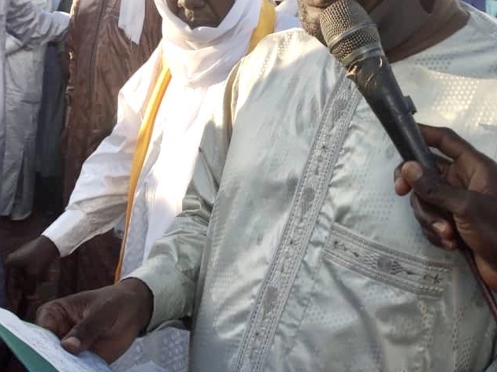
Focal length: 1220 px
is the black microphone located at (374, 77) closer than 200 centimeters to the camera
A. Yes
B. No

A

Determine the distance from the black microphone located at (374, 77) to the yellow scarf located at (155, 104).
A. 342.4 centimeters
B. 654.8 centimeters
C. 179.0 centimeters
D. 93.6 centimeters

D

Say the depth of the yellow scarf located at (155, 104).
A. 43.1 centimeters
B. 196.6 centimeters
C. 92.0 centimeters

B

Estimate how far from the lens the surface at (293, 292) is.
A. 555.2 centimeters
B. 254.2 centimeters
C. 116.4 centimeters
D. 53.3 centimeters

C

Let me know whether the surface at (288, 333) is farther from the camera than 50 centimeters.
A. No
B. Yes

B

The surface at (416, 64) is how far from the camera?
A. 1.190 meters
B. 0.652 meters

A

